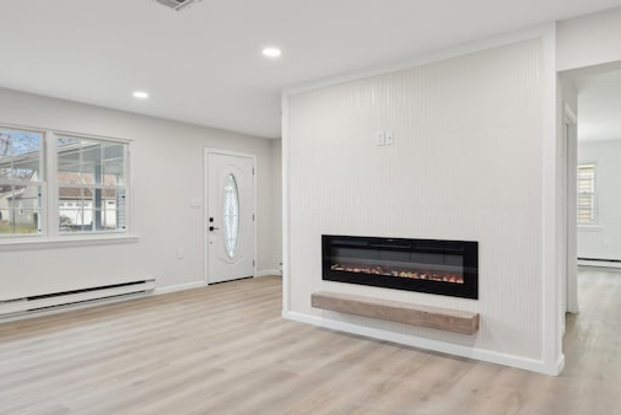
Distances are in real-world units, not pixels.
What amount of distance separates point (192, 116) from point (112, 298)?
8.30ft

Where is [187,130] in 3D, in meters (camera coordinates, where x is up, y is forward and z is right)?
(1.10, 6.25, -1.76)

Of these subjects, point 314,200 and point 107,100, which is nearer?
point 314,200

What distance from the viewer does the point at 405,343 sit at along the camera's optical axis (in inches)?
137

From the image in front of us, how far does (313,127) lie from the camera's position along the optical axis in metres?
4.19

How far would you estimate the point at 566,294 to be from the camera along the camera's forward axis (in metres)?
4.41

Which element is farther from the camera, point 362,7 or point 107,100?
point 107,100

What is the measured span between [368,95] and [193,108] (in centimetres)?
258

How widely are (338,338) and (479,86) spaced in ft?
7.81

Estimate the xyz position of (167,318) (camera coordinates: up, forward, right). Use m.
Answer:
(-1.16, 4.52, -1.48)

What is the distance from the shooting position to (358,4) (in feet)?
8.65

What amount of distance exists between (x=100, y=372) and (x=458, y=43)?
11.6ft

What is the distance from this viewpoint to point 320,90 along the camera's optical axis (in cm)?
412

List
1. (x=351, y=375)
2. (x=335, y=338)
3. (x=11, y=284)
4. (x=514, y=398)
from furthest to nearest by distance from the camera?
(x=11, y=284) → (x=335, y=338) → (x=351, y=375) → (x=514, y=398)

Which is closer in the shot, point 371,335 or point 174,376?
point 174,376

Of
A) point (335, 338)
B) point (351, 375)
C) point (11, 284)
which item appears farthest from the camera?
point (11, 284)

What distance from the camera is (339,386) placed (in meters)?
2.70

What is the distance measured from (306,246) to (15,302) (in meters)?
3.06

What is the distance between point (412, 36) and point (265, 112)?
2.81m

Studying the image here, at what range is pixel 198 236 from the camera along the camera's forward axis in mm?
6350

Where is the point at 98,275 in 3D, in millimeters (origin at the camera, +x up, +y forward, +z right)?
(-819, 5252, -2520)

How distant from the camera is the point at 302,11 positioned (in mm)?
2765

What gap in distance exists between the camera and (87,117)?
523 cm
